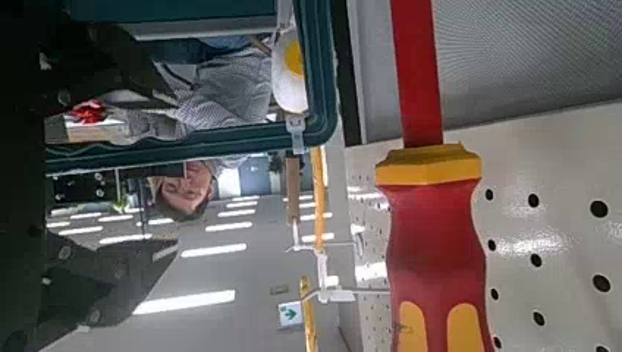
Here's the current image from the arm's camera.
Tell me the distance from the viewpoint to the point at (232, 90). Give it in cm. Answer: approx. 117.8 cm
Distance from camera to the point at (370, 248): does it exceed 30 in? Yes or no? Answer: no
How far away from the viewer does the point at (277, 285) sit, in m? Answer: approx. 3.301 m
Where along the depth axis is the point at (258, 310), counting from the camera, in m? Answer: approx. 3.147 m
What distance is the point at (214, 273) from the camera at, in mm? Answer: approx. 3384 mm
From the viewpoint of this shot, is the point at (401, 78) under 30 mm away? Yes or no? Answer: no
